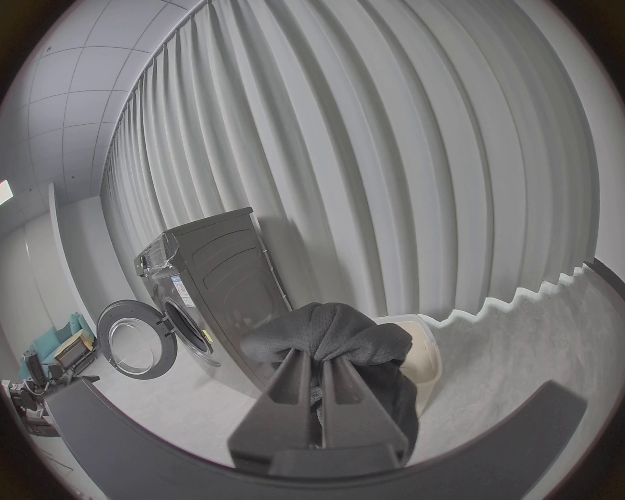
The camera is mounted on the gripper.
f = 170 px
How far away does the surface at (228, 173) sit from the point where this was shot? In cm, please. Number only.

85.8

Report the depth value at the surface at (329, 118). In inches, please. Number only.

23.4

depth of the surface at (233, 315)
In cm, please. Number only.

54.3

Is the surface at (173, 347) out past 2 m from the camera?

no

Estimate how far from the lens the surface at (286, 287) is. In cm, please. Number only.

94.1

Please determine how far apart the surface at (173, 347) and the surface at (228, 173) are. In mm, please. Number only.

1015

